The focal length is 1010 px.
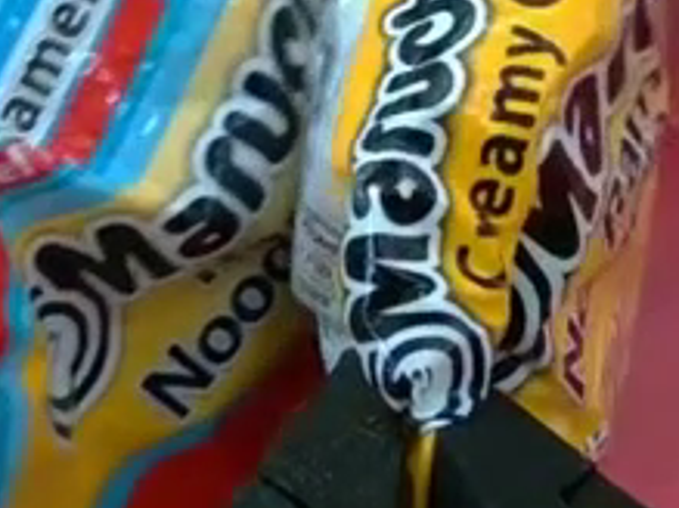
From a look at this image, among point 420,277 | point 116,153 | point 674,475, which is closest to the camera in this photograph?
point 420,277

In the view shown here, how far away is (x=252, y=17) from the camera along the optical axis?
0.115 meters

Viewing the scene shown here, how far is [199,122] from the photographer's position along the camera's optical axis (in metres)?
0.115

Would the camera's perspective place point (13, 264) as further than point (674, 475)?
No

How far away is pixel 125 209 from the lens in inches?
4.43

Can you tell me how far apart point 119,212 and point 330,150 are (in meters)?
0.026

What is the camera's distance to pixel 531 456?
0.079m

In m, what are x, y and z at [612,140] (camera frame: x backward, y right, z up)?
(-0.107, 0.028, 0.012)

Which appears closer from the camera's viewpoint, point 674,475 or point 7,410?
point 7,410

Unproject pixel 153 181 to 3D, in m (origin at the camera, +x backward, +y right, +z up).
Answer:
(-0.113, -0.021, 0.008)

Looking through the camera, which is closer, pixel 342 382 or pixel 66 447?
pixel 342 382

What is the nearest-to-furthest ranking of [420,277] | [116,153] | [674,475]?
[420,277] → [116,153] → [674,475]

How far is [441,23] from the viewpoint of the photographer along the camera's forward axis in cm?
10.1

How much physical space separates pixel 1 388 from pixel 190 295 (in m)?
0.024

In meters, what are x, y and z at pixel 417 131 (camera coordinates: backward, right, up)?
(-0.096, 0.007, 0.012)

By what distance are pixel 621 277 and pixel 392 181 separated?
0.035 m

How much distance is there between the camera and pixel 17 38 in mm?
114

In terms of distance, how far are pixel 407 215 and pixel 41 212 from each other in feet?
0.142

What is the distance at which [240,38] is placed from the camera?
0.378ft

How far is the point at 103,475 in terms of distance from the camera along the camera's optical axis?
0.119 metres

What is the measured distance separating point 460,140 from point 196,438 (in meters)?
0.054

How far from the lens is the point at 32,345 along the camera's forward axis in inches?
4.40

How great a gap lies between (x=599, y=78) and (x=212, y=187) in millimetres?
44
